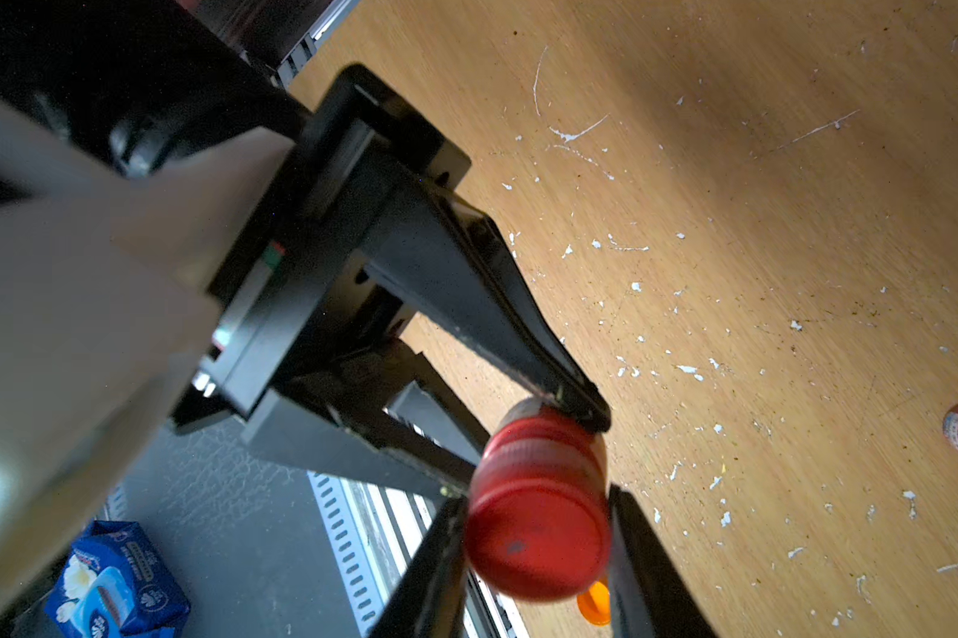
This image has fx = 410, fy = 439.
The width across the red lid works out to 29 mm.
